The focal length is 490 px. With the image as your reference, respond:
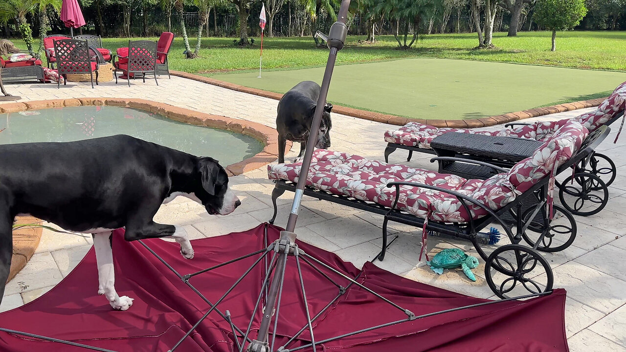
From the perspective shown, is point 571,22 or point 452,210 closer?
point 452,210

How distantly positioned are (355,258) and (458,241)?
39.0 inches

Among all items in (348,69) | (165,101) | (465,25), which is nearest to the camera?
(165,101)

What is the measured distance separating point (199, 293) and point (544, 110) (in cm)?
861

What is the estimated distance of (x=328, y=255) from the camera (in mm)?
3680

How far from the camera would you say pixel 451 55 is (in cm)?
2262

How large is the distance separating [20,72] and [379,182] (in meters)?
11.1

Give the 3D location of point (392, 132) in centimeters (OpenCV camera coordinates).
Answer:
(100, -55, 621)

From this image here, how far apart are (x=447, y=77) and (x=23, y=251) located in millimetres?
13601

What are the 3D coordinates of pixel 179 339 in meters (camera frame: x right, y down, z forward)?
(-0.72, 0.88, 2.65)

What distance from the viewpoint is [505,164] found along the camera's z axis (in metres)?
5.21

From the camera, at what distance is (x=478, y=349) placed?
261 centimetres

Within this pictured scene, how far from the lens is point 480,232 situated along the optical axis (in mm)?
4012

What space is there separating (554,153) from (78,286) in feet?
10.7

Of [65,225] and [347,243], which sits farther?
[347,243]

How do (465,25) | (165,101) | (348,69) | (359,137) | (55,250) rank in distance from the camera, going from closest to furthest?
(55,250)
(359,137)
(165,101)
(348,69)
(465,25)

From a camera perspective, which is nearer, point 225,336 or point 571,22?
point 225,336

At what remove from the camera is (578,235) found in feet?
14.3

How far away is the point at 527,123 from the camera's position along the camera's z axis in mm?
6281

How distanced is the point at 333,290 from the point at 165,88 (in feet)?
32.6

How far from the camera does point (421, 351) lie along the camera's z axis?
8.49ft

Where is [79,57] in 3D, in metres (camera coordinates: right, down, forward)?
(-5.59, -2.83, 11.80)

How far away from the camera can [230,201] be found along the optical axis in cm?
304
